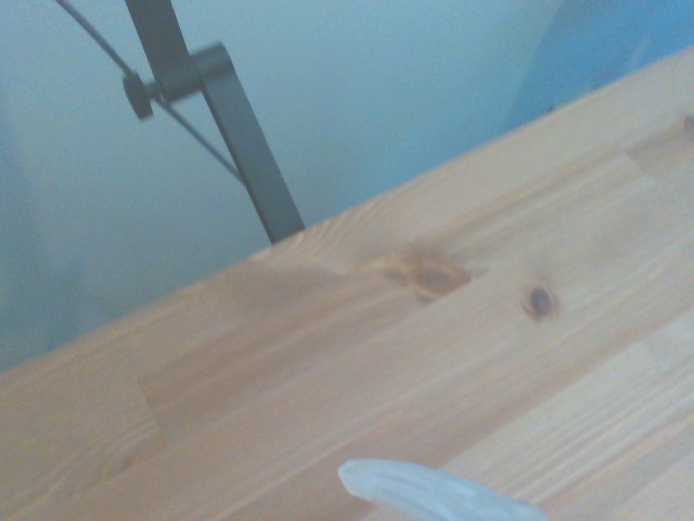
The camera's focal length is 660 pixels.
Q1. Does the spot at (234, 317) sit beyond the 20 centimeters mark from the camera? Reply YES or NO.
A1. YES

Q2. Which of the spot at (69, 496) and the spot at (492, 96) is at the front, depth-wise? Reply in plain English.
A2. Between the spot at (492, 96) and the spot at (69, 496), the nearer to the camera turns out to be the spot at (69, 496).

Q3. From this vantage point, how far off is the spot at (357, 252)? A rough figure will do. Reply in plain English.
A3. In camera coordinates, the spot at (357, 252) has a depth of 45 centimeters.

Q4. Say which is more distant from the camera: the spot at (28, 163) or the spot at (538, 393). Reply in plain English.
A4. As for the spot at (28, 163) and the spot at (538, 393), the farther away is the spot at (28, 163).

